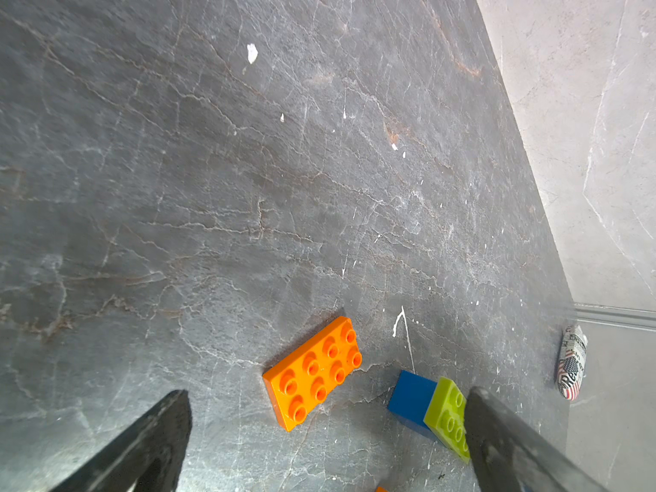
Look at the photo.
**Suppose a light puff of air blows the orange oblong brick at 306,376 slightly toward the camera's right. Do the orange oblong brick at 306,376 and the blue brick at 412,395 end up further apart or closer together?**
closer together

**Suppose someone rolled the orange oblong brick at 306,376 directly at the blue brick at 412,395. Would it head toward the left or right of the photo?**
right

